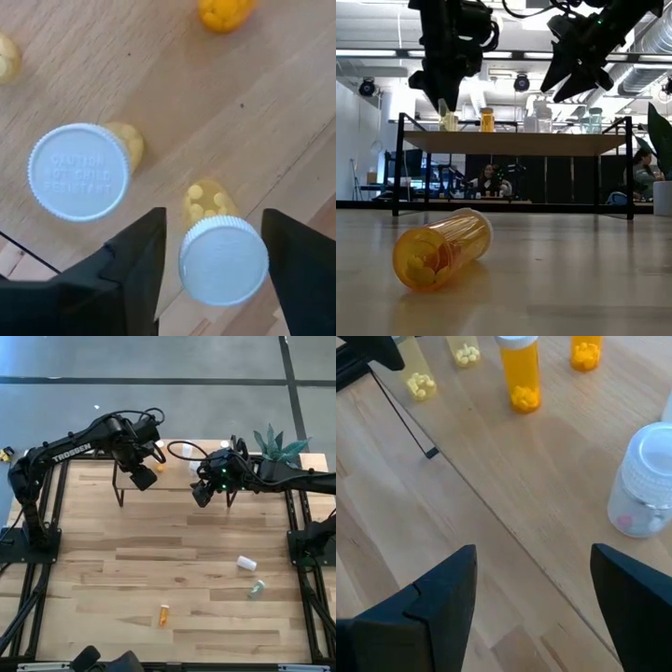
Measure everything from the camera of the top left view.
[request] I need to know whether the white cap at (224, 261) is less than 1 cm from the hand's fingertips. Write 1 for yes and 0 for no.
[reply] 0
